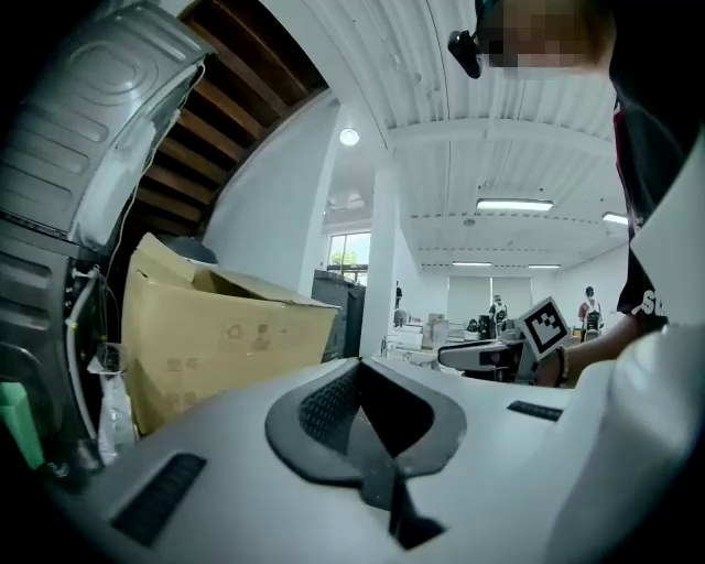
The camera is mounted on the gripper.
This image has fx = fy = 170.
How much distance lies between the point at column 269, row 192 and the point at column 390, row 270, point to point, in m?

1.188 m or so.

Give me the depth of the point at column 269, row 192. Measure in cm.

It's 105.4 cm away.

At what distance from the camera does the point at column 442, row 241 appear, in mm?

Close to 4276 mm.

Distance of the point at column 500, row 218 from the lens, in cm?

About 253.3 cm from the camera.

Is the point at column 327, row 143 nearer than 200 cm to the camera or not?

Yes.

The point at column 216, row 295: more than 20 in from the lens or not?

No.

